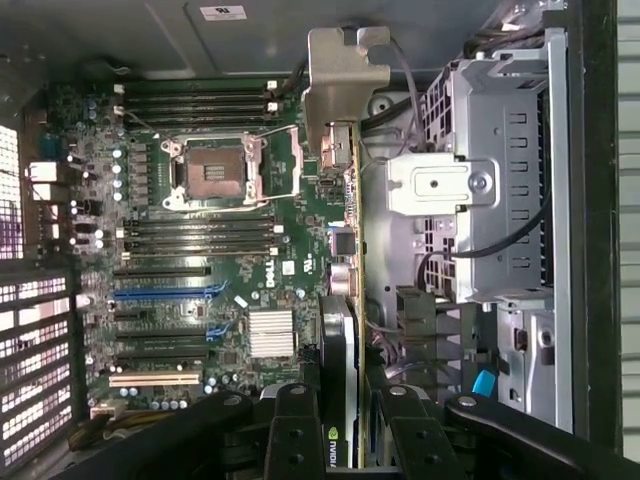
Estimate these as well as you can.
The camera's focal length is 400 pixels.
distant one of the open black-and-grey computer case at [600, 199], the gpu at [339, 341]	the open black-and-grey computer case
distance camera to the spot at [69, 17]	278 millimetres
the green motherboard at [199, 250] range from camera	383 millimetres
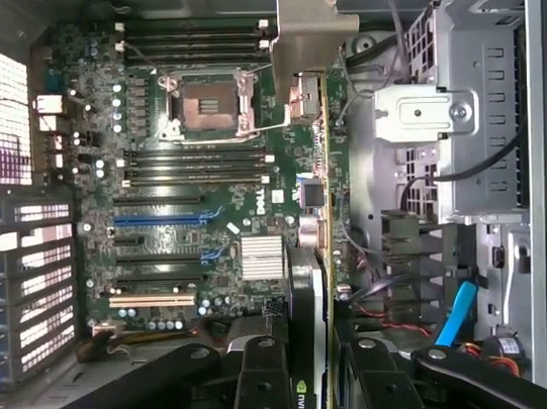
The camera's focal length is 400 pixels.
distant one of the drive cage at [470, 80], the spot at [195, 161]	the spot at [195, 161]
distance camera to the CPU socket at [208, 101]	410 millimetres
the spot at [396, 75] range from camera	417 millimetres
